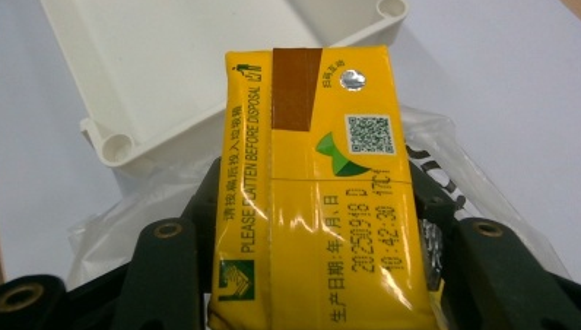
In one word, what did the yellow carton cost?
Unknown
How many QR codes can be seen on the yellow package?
Just one
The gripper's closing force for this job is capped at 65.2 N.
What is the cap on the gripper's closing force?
The closing force is capped at 65.2 N.
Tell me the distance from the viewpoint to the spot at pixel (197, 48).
About 27.7 centimeters.
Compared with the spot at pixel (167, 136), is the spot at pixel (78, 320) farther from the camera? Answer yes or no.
No.
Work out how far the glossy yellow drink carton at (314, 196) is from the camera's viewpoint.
About 7.2 centimeters.
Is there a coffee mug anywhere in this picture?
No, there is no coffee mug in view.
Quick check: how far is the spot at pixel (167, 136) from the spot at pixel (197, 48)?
About 14.4 centimeters.
